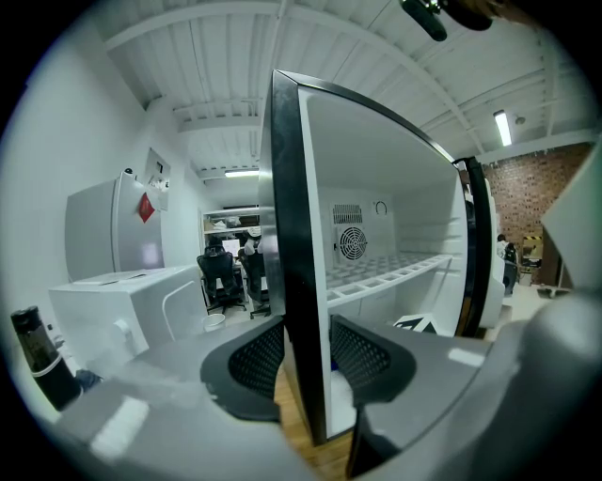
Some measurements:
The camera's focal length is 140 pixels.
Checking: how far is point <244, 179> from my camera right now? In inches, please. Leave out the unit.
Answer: 130.8
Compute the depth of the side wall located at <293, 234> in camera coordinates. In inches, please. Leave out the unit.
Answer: 3.3
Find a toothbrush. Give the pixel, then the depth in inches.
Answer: not visible
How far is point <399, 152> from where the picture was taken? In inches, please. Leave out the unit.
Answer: 6.9
